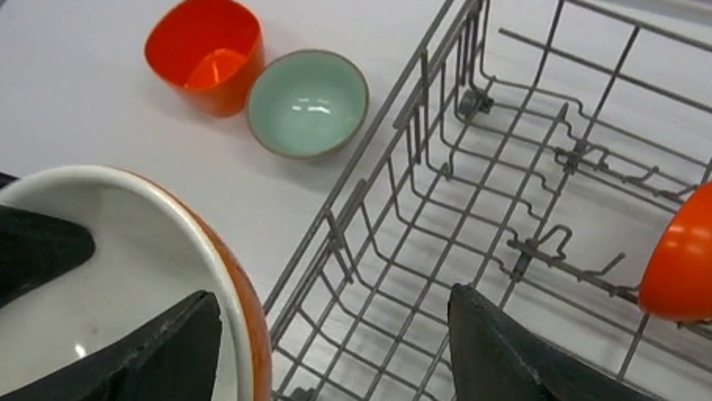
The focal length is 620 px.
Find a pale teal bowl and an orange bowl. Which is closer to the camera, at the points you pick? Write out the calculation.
Pale teal bowl: pixel (305, 102), depth ≈ 62.4 cm
Orange bowl: pixel (704, 249), depth ≈ 41.9 cm
Comparison: 41.9 < 62.4
Answer: orange bowl
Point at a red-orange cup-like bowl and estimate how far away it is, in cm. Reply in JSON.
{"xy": [204, 50], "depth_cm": 67.9}
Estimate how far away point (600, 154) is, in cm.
57.4
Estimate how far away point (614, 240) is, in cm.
54.2
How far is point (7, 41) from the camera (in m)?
0.73
